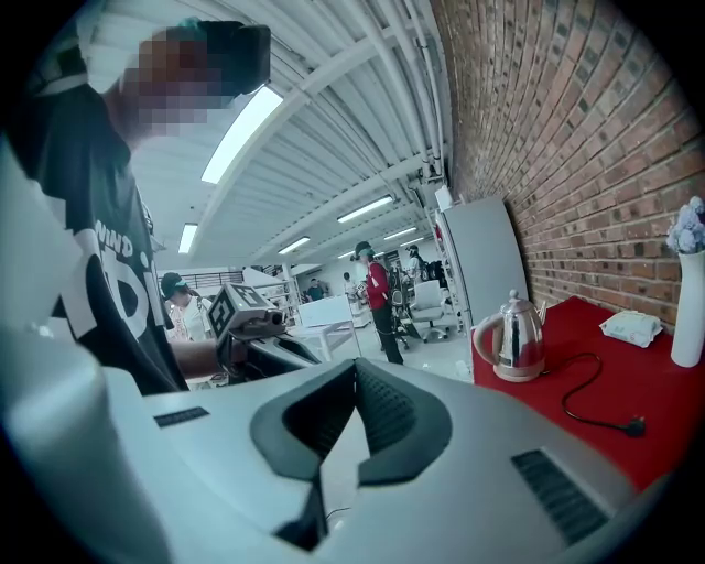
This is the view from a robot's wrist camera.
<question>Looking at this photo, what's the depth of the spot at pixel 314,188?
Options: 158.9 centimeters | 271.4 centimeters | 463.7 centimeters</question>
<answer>271.4 centimeters</answer>
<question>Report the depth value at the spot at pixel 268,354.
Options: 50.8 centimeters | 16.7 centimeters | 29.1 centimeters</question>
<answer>16.7 centimeters</answer>
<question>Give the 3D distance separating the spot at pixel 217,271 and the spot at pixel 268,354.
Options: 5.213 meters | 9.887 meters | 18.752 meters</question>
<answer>5.213 meters</answer>
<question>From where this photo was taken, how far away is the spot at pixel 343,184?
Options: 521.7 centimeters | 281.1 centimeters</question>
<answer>281.1 centimeters</answer>
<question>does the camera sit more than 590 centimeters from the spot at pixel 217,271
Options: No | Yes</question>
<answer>No</answer>
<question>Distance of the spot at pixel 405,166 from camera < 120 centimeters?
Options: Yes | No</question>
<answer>No</answer>
